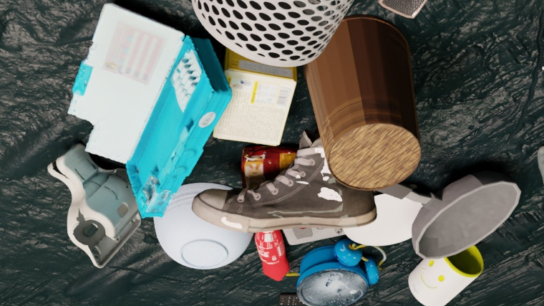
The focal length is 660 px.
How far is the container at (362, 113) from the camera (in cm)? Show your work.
Edge pixels: (351, 16), (372, 190)
Actual span ~ 19.9 cm
Span in pixels = sqrt((372 - 351)**2 + (190 - 16)**2) = 175 px
Distance from the camera = focal length * actual span / span in pixels = 660 * 19.9 / 175 = 75.1 cm
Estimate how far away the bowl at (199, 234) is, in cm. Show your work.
Edge pixels: (156, 235), (253, 235)
Actual span ~ 14.1 cm
Span in pixels = 253 - 156 = 97 px
Distance from the camera = focal length * actual span / span in pixels = 660 * 14.1 / 97 = 95.9 cm
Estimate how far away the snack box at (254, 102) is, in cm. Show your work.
Edge pixels: (261, 63), (249, 142)
Actual span ~ 9.5 cm
Span in pixels = sqrt((261 - 249)**2 + (142 - 63)**2) = 80 px
Distance from the camera = focal length * actual span / span in pixels = 660 * 9.5 / 80 = 78.4 cm
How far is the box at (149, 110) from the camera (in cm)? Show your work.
Edge pixels: (210, 42), (142, 217)
Actual span ~ 22.1 cm
Span in pixels = sqrt((210 - 142)**2 + (217 - 42)**2) = 188 px
Distance from the camera = focal length * actual span / span in pixels = 660 * 22.1 / 188 = 77.6 cm
